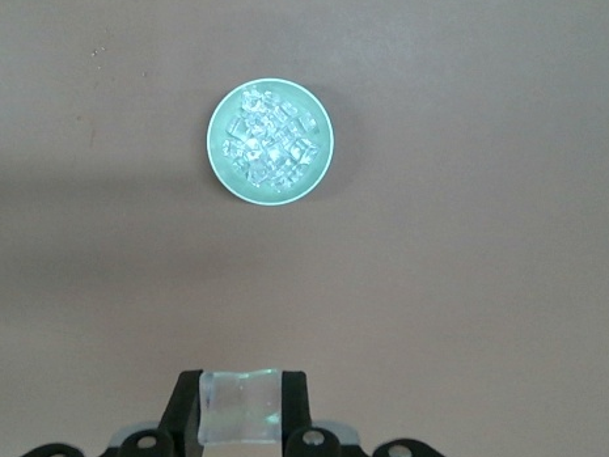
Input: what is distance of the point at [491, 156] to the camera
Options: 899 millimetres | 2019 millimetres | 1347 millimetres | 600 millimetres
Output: 600 millimetres
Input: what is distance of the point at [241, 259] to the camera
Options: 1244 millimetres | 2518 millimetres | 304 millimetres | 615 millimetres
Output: 615 millimetres
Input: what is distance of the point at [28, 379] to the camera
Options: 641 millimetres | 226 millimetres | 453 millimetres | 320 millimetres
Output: 641 millimetres
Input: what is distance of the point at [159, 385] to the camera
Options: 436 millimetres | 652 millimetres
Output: 652 millimetres
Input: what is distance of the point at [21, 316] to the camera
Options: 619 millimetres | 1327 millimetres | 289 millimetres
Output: 619 millimetres
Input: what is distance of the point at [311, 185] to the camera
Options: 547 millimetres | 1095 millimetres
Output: 547 millimetres
